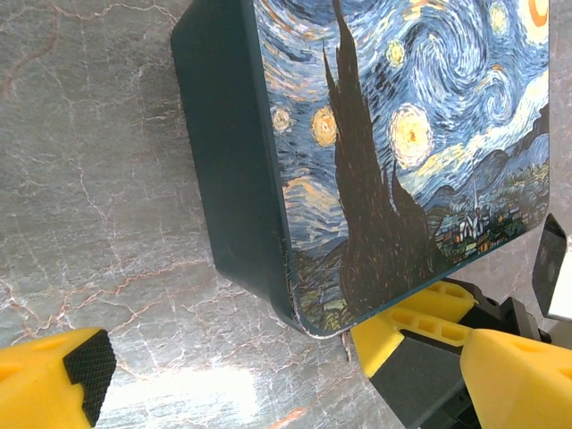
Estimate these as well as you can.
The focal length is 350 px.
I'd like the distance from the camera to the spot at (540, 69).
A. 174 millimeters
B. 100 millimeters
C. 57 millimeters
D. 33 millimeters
A.

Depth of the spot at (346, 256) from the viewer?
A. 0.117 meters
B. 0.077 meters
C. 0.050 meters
A.

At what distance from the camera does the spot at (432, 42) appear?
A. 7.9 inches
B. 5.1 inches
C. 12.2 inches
B.

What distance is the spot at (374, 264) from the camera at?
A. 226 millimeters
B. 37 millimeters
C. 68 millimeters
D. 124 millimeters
D.

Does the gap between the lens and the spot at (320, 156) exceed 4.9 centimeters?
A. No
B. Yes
B.

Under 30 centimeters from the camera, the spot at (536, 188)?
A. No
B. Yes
B.

